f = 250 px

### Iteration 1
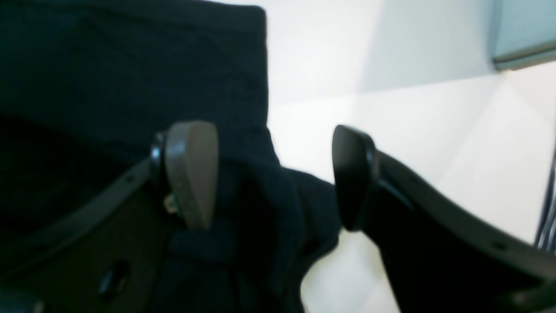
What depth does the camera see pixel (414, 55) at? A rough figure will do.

I'd say 22 cm.

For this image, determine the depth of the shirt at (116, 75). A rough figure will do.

The shirt at (116, 75) sits about 16 cm away.

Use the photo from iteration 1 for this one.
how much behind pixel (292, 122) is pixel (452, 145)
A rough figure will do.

Estimated 4 cm.


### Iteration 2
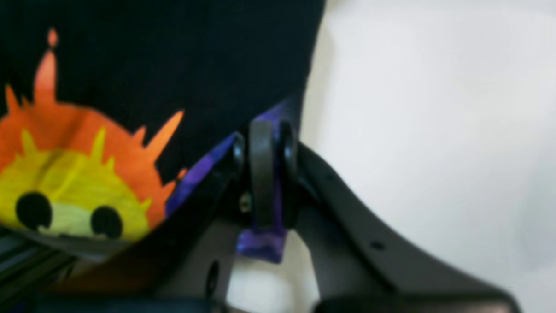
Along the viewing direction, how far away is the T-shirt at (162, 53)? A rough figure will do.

Approximately 14 cm.

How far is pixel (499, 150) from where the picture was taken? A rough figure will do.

I'd say 17 cm.

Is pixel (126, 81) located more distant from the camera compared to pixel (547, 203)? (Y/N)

N

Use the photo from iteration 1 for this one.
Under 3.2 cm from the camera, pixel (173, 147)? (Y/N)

N

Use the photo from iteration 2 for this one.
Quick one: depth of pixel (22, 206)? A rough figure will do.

Roughly 13 cm from the viewpoint.

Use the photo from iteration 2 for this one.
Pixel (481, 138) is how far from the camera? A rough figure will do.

Depth: 17 cm.

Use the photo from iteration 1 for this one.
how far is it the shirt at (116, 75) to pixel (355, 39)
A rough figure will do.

Around 18 cm.

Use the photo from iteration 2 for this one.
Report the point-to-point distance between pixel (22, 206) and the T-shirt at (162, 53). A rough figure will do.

Roughly 11 cm in a straight line.

